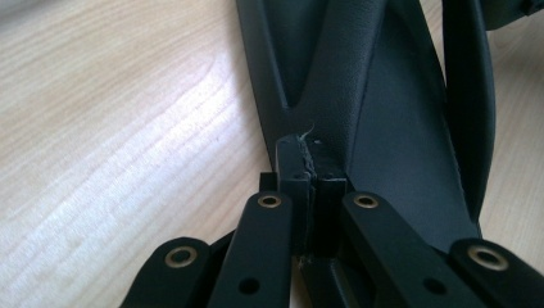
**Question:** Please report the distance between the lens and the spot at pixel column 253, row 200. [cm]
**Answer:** That's 7.6 cm.

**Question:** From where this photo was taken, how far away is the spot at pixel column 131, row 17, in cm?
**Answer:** Close to 13.7 cm.

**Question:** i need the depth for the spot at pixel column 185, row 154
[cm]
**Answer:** Its depth is about 12.8 cm.

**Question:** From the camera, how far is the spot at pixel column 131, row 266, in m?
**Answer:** It's about 0.111 m away.

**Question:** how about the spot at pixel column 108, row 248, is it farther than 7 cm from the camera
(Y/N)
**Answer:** Y

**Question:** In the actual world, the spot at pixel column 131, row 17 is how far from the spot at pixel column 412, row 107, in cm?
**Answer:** I'd say 15.9 cm.

